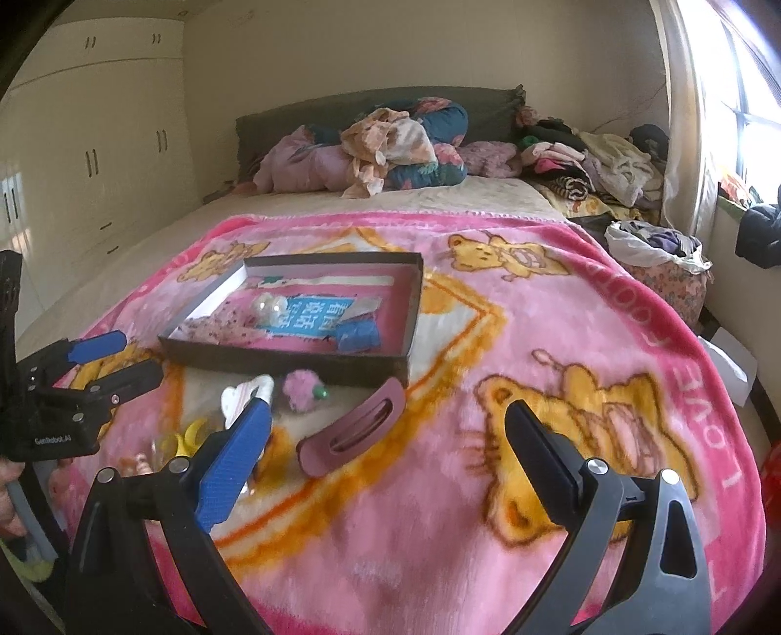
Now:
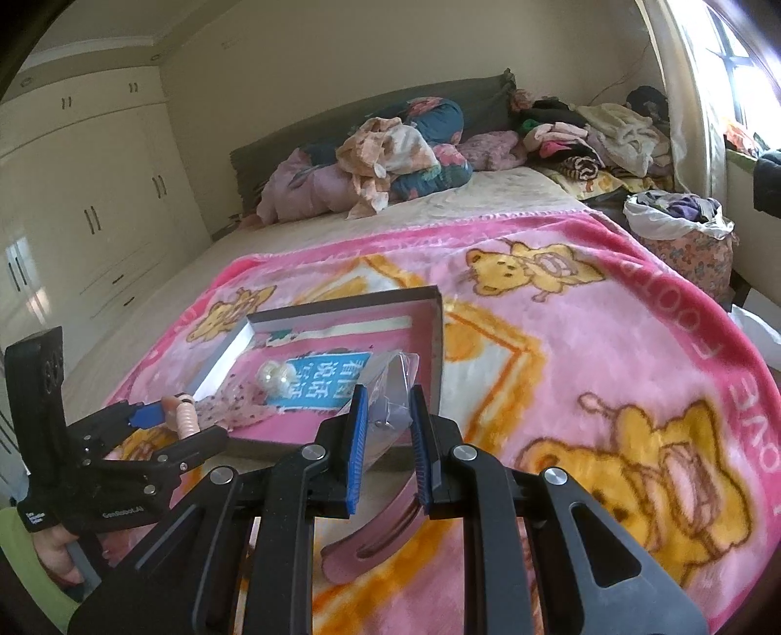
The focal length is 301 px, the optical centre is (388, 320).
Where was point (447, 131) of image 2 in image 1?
[450, 132]
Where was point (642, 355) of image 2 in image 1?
[593, 332]
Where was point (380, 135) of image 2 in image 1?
[387, 125]
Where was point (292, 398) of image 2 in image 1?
[280, 327]
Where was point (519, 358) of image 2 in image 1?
[484, 317]
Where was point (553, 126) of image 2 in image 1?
[552, 145]
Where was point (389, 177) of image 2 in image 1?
[388, 165]
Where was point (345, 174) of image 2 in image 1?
[346, 156]
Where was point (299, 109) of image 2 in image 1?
[312, 88]
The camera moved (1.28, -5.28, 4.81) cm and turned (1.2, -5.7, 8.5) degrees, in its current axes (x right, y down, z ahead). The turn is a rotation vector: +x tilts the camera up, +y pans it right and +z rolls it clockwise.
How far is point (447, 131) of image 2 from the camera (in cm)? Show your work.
Same point in image 1: (450, 132)
Lens distortion: too large to triangulate
Depth: about 110.1 cm
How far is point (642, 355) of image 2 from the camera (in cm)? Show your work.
Same point in image 1: (593, 332)
Lens distortion: too large to triangulate
Depth: about 21.9 cm
